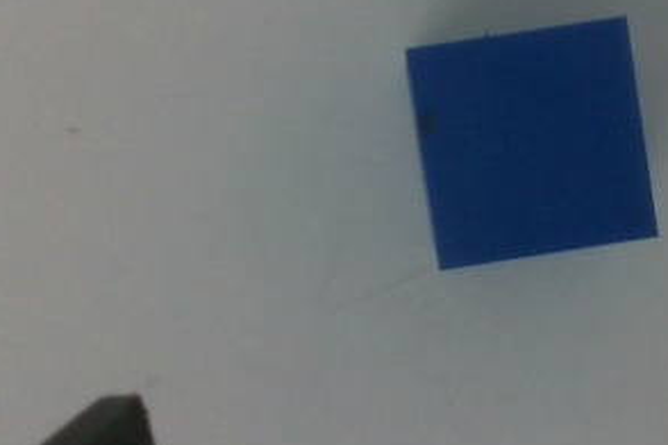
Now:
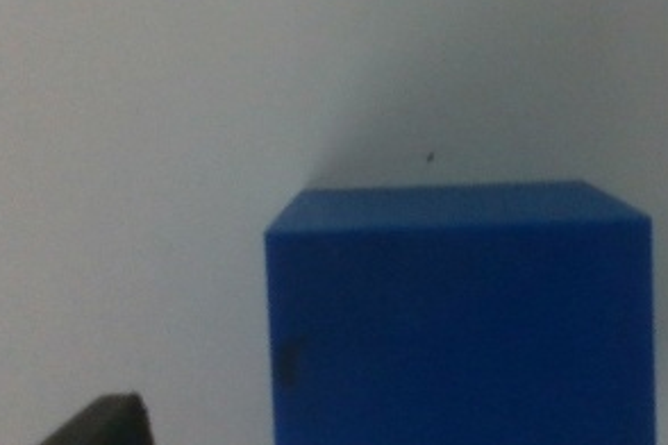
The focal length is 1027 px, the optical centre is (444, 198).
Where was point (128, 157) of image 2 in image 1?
[288, 70]
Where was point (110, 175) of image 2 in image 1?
[277, 83]
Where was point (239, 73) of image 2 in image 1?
[352, 9]
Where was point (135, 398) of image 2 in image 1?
on the gripper
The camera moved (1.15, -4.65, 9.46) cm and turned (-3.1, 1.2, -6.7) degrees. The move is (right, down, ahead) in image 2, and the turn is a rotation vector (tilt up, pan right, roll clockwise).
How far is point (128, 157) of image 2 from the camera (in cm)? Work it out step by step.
In image 1: (288, 70)
Lens distortion: small
Without the rotation = (288, 70) rotated by (3.1, -1.2, 6.7) degrees = (284, -6)
Disparity in y = -6 - 157 = -163 px
Pixels from centre = -6 - 198 = -204 px
Depth = (focal length * move down - pixels from centre * move ahead) / disparity = (1027 * (-4.65) - (-204) * 9.46) / (-163) = (-4775.55 - (-1929.84)) / (-163) = -2845.71 / (-163) = 17.5 cm
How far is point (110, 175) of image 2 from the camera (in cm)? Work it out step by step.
In image 1: (277, 83)
Lens distortion: small
Without the rotation = (277, 83) rotated by (3.1, -1.2, 6.7) degrees = (271, 6)
Disparity in y = 6 - 175 = -169 px
Pixels from centre = 6 - 198 = -192 px
Depth = (focal length * move down - pixels from centre * move ahead) / disparity = (1027 * (-4.65) - (-192) * 9.46) / (-169) = (-4775.55 - (-1816.32)) / (-169) = -2959.23 / (-169) = 17.5 cm
